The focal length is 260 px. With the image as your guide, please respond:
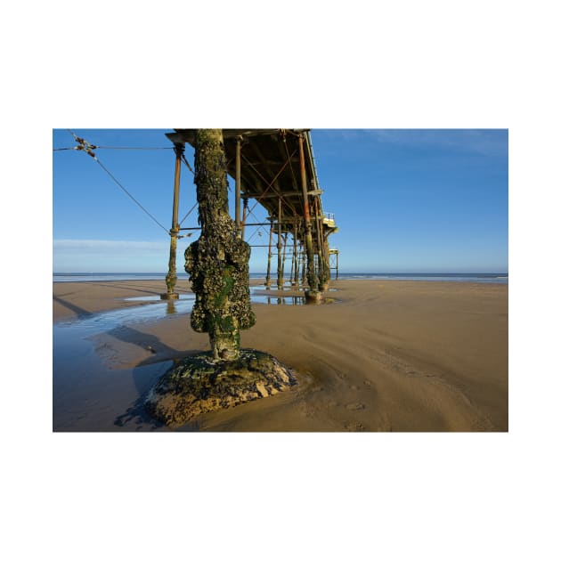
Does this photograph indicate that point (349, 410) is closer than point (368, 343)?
Yes

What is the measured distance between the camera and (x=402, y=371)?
120 inches

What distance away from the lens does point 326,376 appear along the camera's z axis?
9.94ft

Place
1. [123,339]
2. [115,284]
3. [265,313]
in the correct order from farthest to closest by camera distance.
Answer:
[115,284] → [265,313] → [123,339]

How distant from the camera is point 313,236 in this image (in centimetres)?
2389

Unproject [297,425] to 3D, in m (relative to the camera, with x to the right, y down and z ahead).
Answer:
(0.14, 1.15, 2.10)

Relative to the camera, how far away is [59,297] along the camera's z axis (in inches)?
480

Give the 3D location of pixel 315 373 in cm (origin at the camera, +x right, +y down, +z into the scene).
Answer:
(42, 110, 312)

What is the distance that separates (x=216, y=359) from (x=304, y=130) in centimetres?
831

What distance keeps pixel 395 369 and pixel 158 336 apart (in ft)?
13.8

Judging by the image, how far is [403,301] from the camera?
9.36 meters

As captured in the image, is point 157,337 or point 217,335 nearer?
point 217,335

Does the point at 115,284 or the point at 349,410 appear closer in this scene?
the point at 349,410

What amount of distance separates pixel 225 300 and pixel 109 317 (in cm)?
652

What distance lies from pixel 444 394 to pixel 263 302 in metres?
7.77

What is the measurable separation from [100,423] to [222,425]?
1.14 m

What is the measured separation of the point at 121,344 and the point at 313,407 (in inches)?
155

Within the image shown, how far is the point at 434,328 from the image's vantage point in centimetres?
507

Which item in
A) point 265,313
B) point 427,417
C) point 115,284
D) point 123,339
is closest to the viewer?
point 427,417

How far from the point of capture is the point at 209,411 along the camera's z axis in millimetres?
2303

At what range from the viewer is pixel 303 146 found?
30.5 feet

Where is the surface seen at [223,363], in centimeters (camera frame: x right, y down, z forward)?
(-57, 84, 267)

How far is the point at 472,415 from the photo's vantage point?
2172mm
